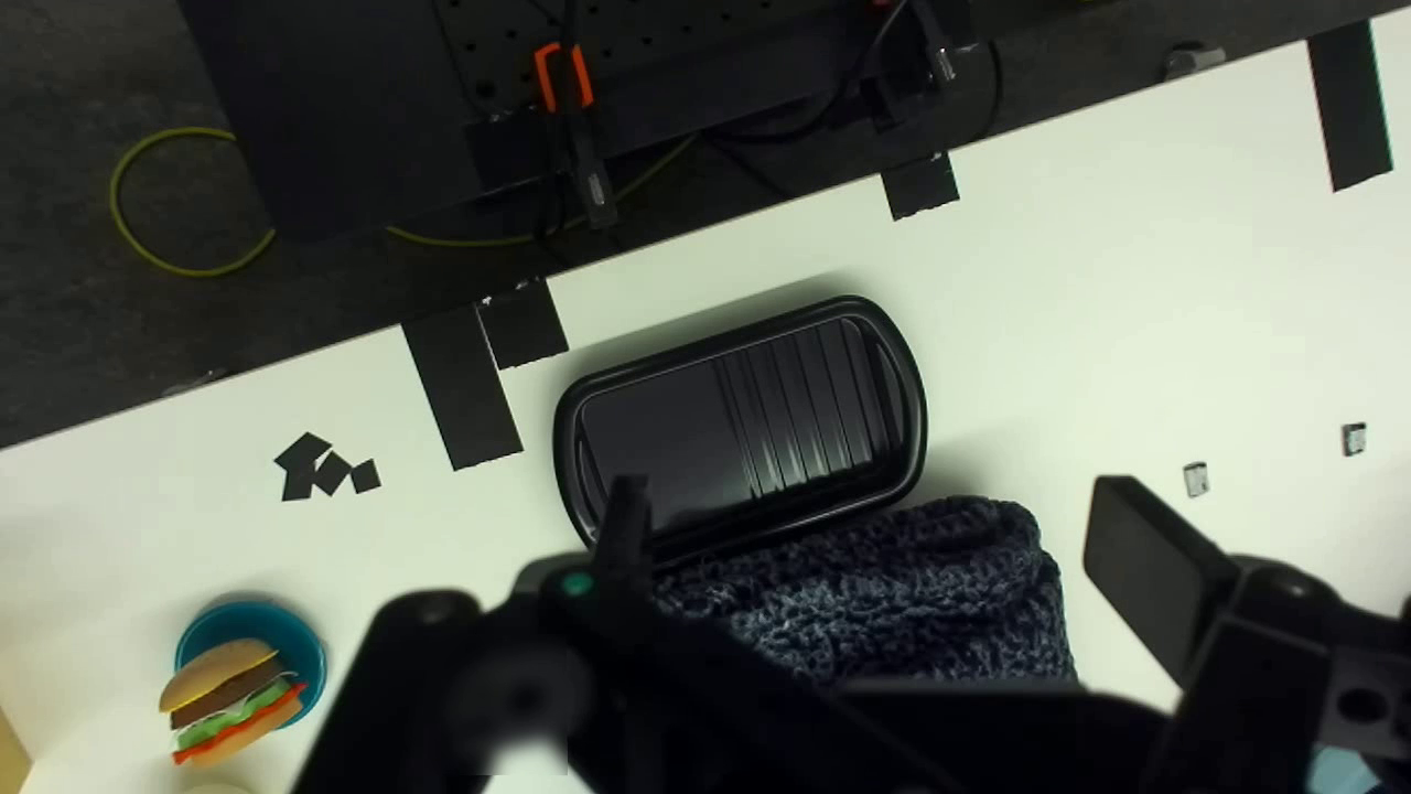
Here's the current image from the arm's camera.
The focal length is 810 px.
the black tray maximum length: 26.6 centimeters.
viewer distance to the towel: 51.6 centimeters.
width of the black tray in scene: 15.0 centimeters.
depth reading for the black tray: 58.1 centimeters.
